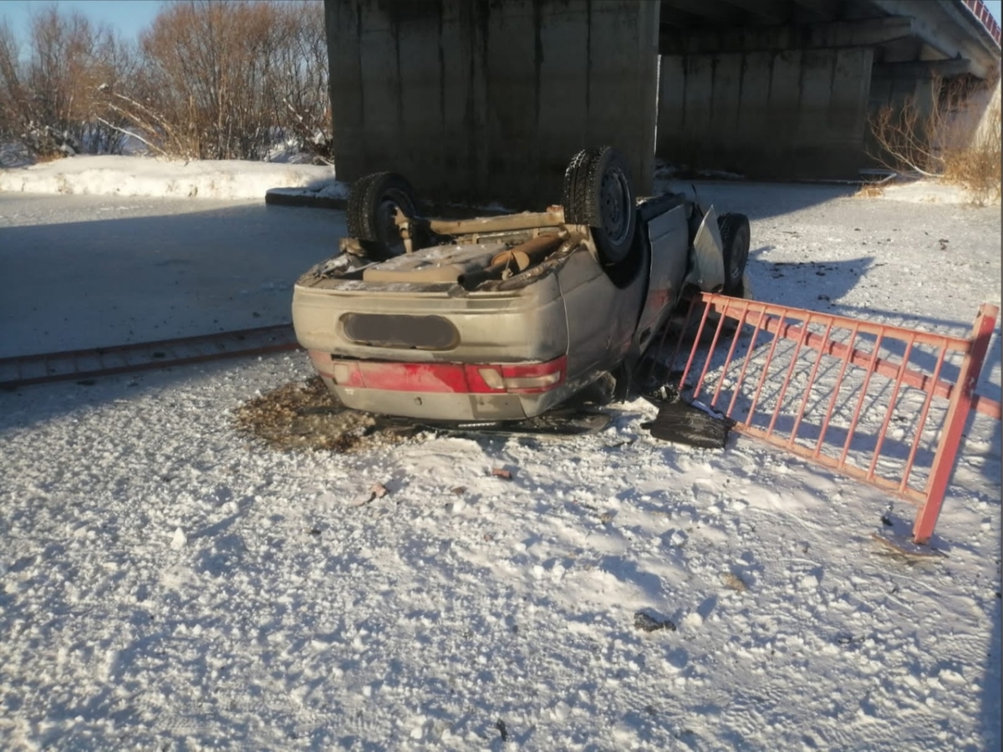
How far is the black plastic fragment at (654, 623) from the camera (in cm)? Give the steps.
Edge pixels: (633, 617), (676, 629)
Real span ≈ 15.8 cm
Span in pixels = √((676 - 633)² + (629 - 617)²) = 45 px
Focal length ≈ 770 px
Depth = focal length · real span / span in pixels = 770 · 15.8 / 45 = 270.4 cm
